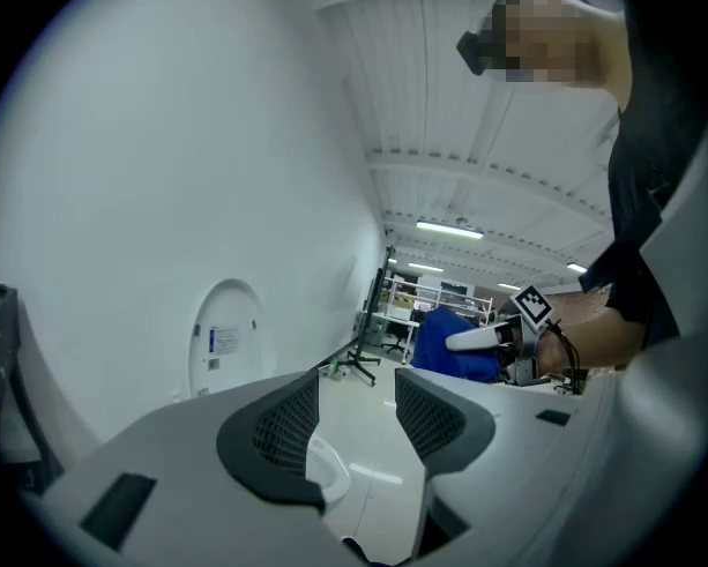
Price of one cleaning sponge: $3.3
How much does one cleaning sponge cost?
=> $3.3
what depth is the spot at pixel [298, 297] at
=> 1.27 metres
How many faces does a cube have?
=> Six faces
How far is the lid at [224, 338] located from the spot at pixel [216, 366]?
=> 0.10 metres
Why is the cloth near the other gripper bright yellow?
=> The cloth is actually blue, not yellow.
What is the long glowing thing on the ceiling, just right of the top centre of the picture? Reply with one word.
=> Light
Which of the spot at pixel [373, 304] and the cloth at [432, 351] is at the greater distance from the camera?
=> The spot at pixel [373, 304]
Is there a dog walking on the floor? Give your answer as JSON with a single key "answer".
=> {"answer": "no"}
